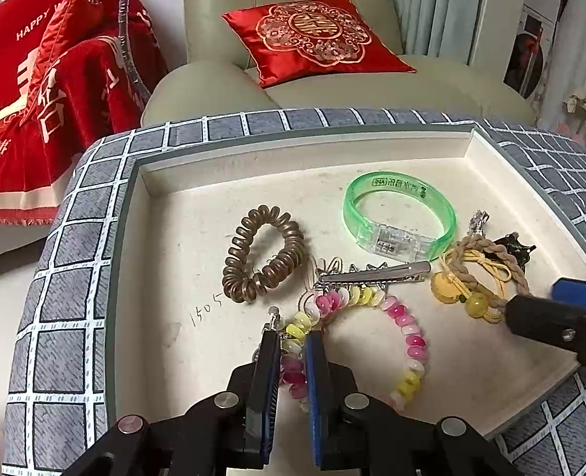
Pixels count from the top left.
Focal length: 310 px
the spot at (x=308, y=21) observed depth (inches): 27.2
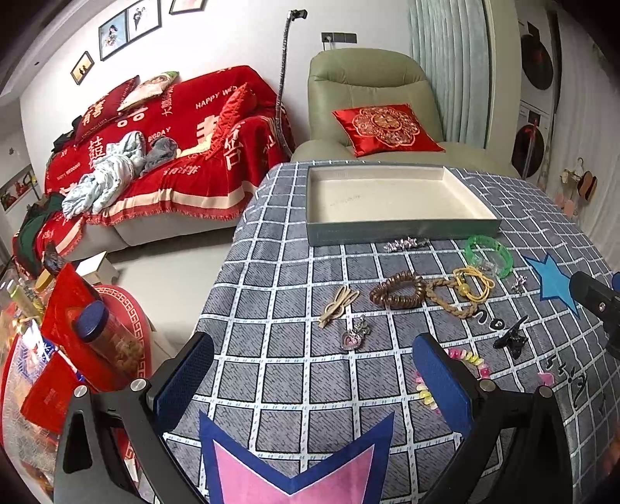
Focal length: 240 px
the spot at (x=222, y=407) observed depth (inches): 6.4
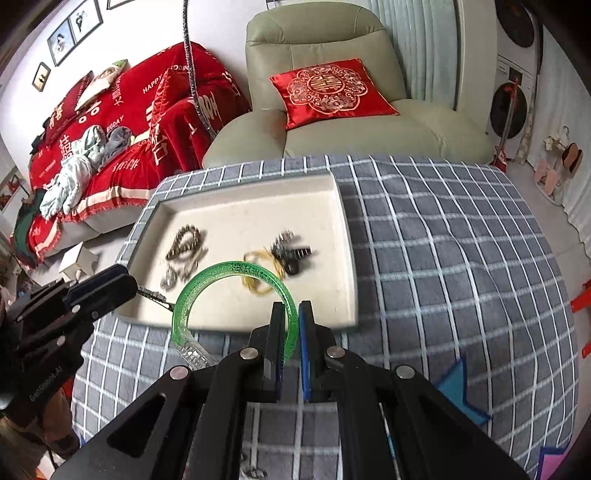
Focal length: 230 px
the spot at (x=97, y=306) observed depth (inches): 3.9
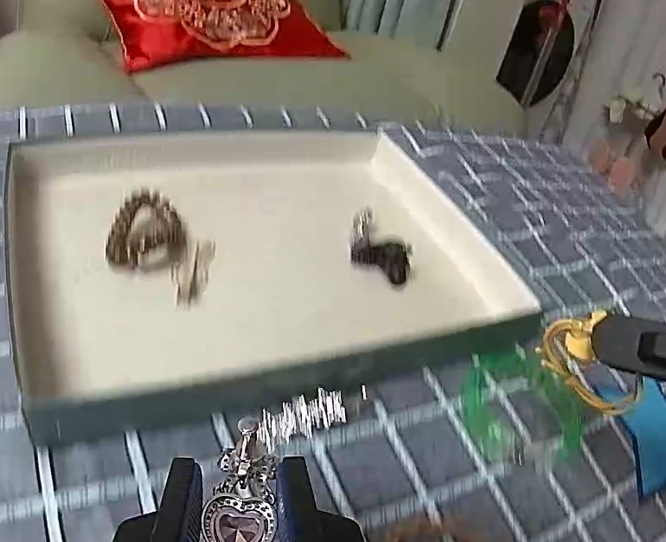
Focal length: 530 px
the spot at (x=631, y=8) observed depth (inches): 78.9
